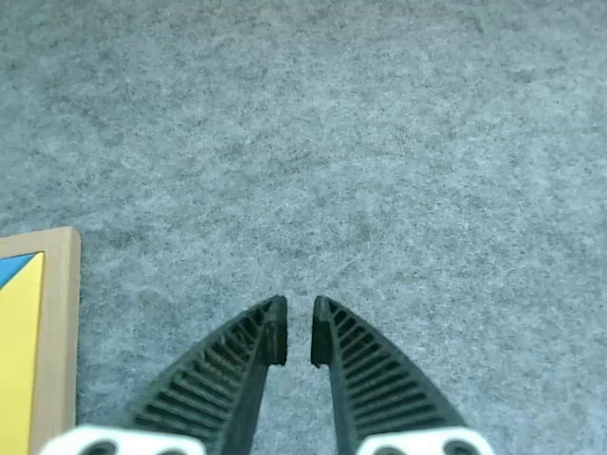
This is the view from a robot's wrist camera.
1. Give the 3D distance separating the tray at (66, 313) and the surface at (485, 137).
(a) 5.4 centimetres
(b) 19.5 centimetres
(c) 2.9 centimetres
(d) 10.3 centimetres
b
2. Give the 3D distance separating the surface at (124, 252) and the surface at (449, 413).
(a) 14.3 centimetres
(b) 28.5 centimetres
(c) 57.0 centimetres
a
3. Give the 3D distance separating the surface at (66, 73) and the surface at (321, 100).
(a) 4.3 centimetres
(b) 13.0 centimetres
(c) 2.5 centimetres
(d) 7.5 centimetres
b
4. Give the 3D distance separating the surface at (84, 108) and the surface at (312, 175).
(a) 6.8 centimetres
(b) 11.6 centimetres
b
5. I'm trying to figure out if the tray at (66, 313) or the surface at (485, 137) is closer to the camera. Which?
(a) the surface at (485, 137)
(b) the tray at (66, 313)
b
